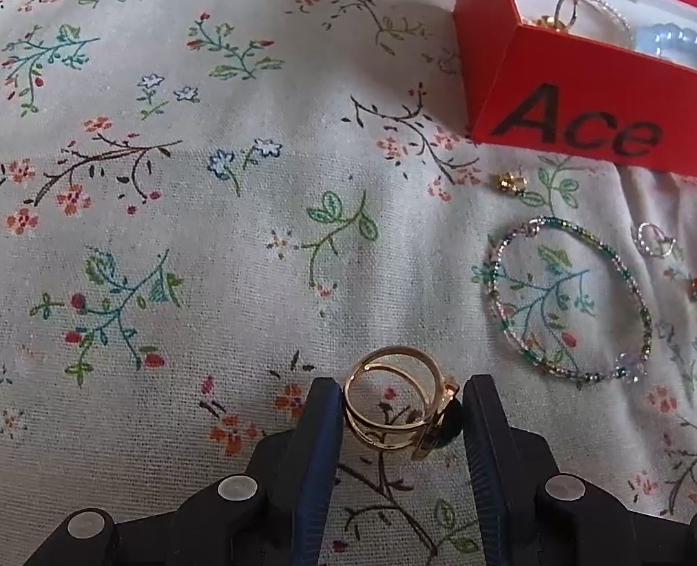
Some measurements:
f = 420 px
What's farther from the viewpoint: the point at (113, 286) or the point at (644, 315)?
the point at (644, 315)
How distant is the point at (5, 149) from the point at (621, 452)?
about 225 millimeters
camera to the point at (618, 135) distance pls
about 177 millimeters
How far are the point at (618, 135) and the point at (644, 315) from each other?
about 75 millimeters
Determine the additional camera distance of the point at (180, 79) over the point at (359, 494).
about 56 millimeters
